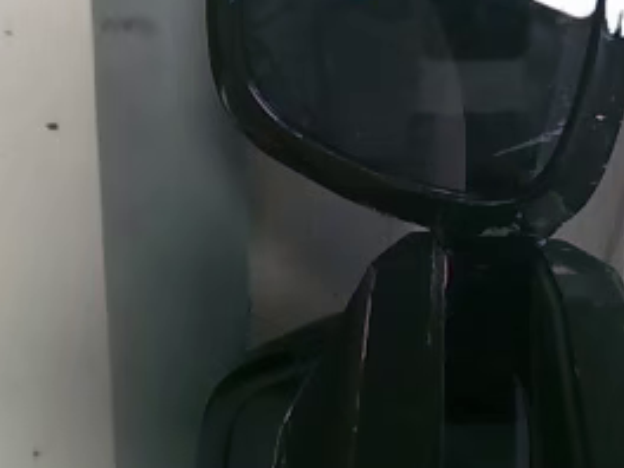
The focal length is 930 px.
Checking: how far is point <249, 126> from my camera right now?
About 11.4 cm.
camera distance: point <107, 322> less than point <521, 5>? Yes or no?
No.
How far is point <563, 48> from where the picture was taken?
About 10.6 cm.
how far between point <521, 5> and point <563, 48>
About 0.7 cm.
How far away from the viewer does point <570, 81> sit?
About 10.6 cm.
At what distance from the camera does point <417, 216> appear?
About 11.3 cm.
